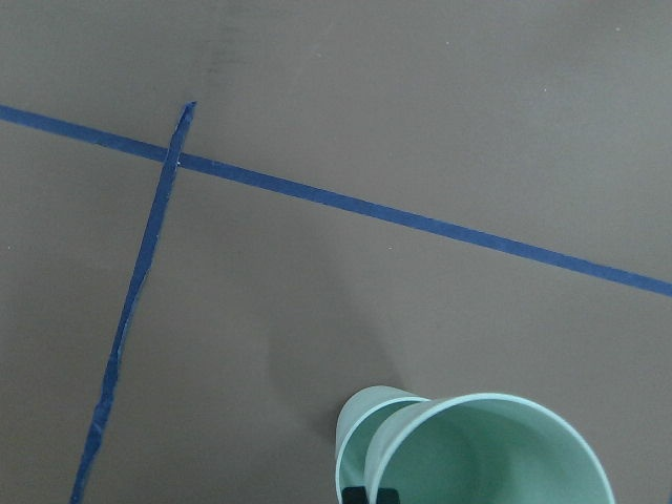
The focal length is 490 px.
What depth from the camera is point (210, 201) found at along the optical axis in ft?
1.061

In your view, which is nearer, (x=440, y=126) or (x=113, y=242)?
(x=113, y=242)

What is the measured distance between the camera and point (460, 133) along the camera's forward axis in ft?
1.119

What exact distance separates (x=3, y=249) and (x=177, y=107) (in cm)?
14.3

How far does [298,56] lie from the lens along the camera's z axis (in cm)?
33.3

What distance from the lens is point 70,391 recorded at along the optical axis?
0.309 metres

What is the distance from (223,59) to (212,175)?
0.080 m

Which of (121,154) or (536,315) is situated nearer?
(121,154)

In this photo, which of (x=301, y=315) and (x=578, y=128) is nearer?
(x=301, y=315)

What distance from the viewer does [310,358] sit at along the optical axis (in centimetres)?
32.5

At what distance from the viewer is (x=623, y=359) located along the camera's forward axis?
0.345 metres

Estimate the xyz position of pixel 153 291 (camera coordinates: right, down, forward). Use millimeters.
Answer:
(-119, 24, 317)

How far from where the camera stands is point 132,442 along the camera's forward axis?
0.311m

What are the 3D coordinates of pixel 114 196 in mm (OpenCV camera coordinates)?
(-144, -37, 318)

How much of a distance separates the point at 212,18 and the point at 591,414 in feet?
1.240

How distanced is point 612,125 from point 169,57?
0.315 meters

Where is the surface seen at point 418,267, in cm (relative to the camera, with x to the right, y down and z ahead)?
(5.6, 0.9, 33.4)

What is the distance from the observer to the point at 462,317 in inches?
13.20

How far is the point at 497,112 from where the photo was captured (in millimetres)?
344

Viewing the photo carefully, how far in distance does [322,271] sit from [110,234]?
140mm

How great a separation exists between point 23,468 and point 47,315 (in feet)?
0.318
